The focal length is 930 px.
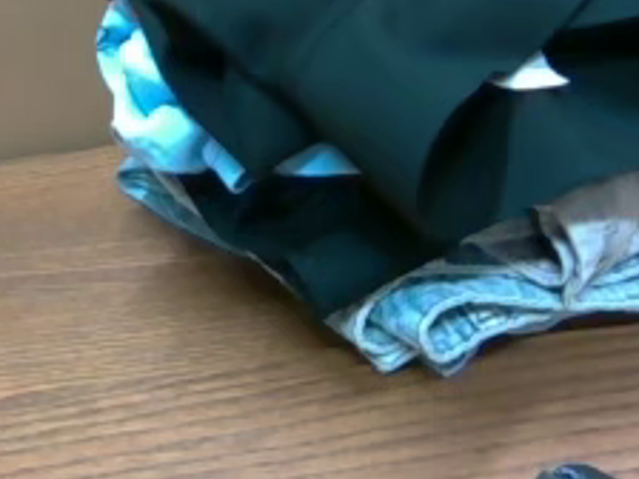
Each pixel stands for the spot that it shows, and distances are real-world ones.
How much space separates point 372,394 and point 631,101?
14.7cm

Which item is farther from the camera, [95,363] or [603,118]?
[95,363]

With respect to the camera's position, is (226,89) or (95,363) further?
(95,363)

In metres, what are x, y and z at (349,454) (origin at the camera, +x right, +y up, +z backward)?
(0.009, -0.080, -0.366)

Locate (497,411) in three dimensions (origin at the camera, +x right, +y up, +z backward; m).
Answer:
(0.065, -0.065, -0.386)

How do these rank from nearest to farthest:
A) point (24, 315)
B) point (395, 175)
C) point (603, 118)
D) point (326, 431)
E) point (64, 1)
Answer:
1. point (395, 175)
2. point (603, 118)
3. point (326, 431)
4. point (24, 315)
5. point (64, 1)

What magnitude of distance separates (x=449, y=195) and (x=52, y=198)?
30.9cm

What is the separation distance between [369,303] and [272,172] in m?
0.07

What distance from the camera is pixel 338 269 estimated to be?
36.8 centimetres

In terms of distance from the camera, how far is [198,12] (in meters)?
0.34

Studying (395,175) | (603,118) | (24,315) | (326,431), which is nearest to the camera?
(395,175)

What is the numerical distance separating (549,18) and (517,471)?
161 millimetres

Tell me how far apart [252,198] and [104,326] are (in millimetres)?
118

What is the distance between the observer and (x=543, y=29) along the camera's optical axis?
349mm

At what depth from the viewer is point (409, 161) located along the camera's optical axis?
0.31 meters

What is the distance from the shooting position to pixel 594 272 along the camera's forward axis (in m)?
0.39

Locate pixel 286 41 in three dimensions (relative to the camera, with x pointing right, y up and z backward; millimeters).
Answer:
(-12, 71, -333)

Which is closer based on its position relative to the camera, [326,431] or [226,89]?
[226,89]

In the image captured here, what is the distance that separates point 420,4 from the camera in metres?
0.35

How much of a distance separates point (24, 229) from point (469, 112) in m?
0.30

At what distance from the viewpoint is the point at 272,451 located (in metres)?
0.37

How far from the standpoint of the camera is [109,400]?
39.5cm

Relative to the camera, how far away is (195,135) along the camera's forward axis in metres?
0.38
